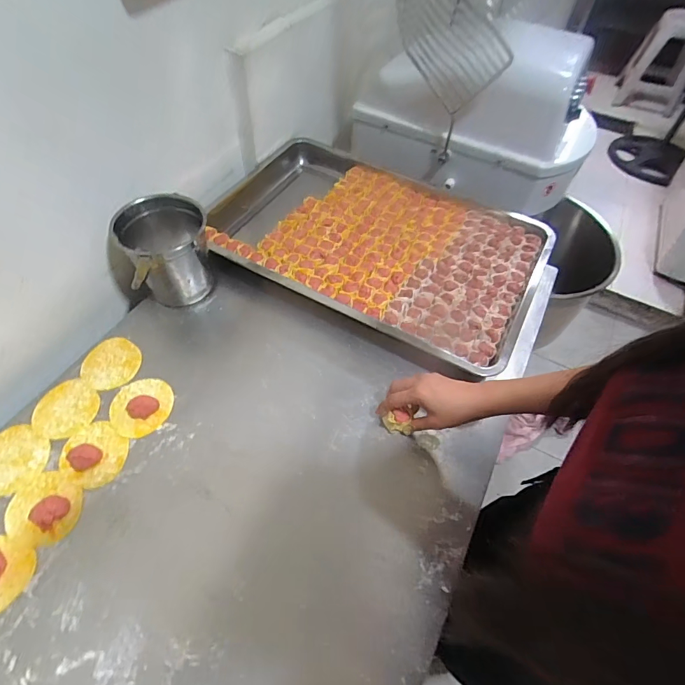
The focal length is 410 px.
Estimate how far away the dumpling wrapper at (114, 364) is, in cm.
61.4
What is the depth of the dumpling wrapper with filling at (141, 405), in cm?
56.8
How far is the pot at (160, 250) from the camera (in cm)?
65.9
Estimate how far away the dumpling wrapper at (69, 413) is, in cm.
57.0
